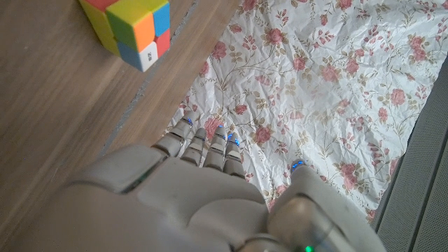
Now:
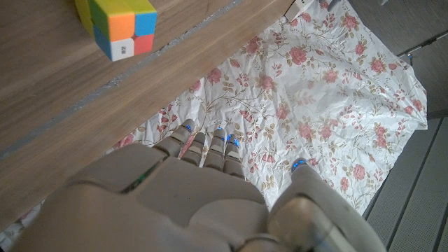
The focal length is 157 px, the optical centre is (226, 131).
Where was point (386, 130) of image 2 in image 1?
[423, 39]
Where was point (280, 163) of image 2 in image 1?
[309, 116]
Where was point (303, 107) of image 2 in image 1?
[321, 48]
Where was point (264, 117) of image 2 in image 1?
[281, 75]
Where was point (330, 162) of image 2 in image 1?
[363, 97]
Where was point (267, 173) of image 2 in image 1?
[299, 131]
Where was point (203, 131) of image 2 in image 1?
[225, 111]
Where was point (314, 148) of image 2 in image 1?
[343, 88]
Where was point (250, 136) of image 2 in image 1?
[272, 100]
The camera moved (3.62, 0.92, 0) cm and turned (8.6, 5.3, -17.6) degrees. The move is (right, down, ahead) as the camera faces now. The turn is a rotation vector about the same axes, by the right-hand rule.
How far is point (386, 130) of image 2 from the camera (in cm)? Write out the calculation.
In image 1: (423, 39)
Lens distortion: small, but non-square pixels can throw off triangulation
Depth by eye ≈ 72.9 cm
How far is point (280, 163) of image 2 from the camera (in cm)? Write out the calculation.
In image 1: (309, 116)
Lens distortion: small
With the camera's turn undone = (309, 116) rotated by (-8.6, -5.3, 17.6) degrees = (289, 162)
Shift in x = 289 - 280 = 9 px, too small to triangulate
Depth by eye ≈ 60.2 cm
